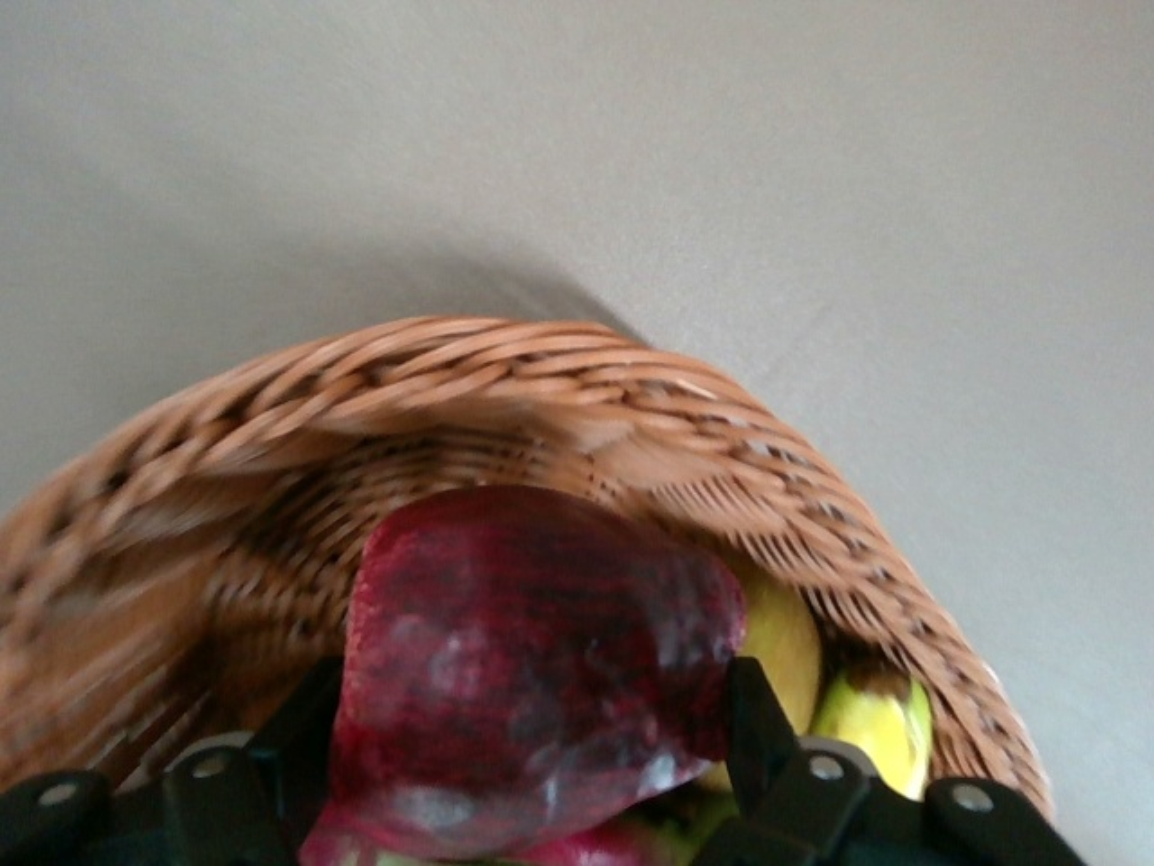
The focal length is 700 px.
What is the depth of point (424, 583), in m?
0.116
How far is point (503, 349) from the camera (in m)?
0.142
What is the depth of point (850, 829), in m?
0.101
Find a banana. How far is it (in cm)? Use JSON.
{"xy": [875, 708], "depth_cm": 19.9}
